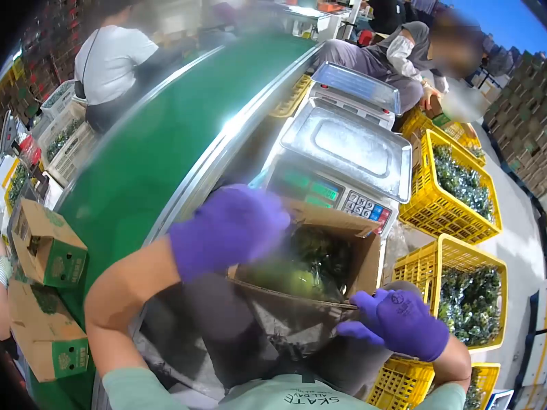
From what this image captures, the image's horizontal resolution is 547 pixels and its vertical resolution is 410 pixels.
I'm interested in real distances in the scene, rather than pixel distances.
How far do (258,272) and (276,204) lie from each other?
12.7 cm

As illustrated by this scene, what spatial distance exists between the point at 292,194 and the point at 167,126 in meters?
0.62

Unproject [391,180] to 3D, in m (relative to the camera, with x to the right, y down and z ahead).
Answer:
(0.280, -0.059, 0.441)

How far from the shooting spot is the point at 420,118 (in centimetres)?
86.7

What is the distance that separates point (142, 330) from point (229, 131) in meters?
0.78

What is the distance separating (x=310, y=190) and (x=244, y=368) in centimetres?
41.9

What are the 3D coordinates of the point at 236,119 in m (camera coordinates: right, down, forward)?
(-0.112, -0.248, 0.572)

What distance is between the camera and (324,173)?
0.45 m

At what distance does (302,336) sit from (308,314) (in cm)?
9.3

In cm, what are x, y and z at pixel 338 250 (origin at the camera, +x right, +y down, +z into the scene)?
(11.9, 8.4, 36.7)

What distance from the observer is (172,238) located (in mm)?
190

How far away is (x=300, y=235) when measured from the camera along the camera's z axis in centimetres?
35.7

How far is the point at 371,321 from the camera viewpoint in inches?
8.02

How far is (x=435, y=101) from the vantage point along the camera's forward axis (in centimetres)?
81.0

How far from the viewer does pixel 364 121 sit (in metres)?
0.53

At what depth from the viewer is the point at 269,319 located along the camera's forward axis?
2.237 ft

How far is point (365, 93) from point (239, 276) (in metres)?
0.72

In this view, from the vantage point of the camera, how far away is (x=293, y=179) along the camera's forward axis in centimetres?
47.0
